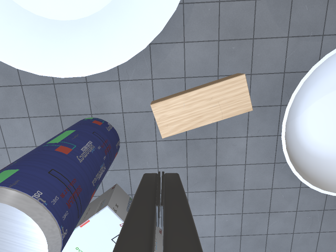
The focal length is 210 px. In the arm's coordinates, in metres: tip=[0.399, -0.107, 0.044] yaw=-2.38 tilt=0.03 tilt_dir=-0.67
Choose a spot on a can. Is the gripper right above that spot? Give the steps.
Can: pixel (54, 186)
Going straight down, the gripper lands at: (164, 123)
Error right in the picture ≈ -0.054 m
Error up in the picture ≈ -0.008 m
Picture right, in the arm's axes = (cos(yaw), sin(yaw)) = (cos(-2.38), sin(-2.38)) = (-0.724, -0.690)
Picture up, in the arm's axes = (-sin(yaw), cos(yaw)) = (0.690, -0.724)
Move = error right × picture right + error up × picture up = -0.054 × (-0.724, -0.690) + (-0.008) × (0.690, -0.724) = (0.034, 0.043) m
New position = tip + move = (0.399, -0.107) + (0.034, 0.043) = (0.433, -0.064) m
Distance to move = √(0.034² + 0.043²) = 0.055 m
Lined up (within 0.02 m)? 0.055 ≥ 0.02, so no
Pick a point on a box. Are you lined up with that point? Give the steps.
Box: pixel (104, 224)
Going straight down, the gripper lands at: (164, 123)
Error right in the picture ≈ -0.059 m
Error up in the picture ≈ -0.098 m
Picture right, in the arm's axes = (cos(yaw), sin(yaw)) = (cos(-2.38), sin(-2.38)) = (-0.724, -0.690)
Picture up, in the arm's axes = (-sin(yaw), cos(yaw)) = (0.690, -0.724)
Move = error right × picture right + error up × picture up = -0.059 × (-0.724, -0.690) + (-0.098) × (0.690, -0.724) = (-0.025, 0.112) m
New position = tip + move = (0.399, -0.107) + (-0.025, 0.112) = (0.374, 0.005) m
Distance to move = √((-0.025)² + 0.112²) = 0.115 m
Lined up (within 0.02 m)? 0.115 ≥ 0.02, so no
